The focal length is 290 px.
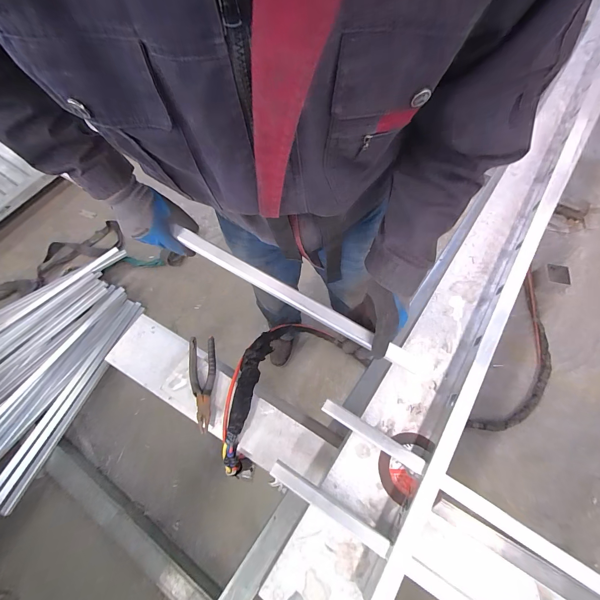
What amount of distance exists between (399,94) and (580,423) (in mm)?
1567

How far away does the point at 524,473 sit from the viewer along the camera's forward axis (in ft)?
3.656

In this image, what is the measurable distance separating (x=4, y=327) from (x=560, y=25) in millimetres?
2046

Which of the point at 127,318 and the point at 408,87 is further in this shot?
the point at 127,318

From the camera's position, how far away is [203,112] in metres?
0.199

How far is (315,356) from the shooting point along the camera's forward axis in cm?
133.1

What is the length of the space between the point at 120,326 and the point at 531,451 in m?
1.830

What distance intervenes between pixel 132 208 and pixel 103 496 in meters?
1.226

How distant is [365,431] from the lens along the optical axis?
539mm

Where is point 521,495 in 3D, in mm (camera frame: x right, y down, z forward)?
(800, 708, 1063)

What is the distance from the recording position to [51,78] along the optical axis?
0.207 m

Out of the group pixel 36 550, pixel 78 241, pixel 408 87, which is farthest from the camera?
pixel 78 241

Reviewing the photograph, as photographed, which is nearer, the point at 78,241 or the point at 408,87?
the point at 408,87

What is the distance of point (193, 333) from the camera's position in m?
1.399

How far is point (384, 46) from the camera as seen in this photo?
0.195 m

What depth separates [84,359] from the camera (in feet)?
4.266

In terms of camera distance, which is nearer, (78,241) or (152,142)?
(152,142)

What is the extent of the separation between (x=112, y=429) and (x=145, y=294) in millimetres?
615

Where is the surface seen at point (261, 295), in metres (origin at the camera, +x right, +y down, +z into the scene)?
(-0.115, -0.014, 0.875)

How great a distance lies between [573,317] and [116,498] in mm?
2084

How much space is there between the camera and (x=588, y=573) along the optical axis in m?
0.459

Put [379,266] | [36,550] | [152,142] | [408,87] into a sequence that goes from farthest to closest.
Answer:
[36,550] > [379,266] > [152,142] > [408,87]

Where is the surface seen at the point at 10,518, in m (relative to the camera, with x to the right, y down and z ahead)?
(-1.176, 0.889, 1.196)
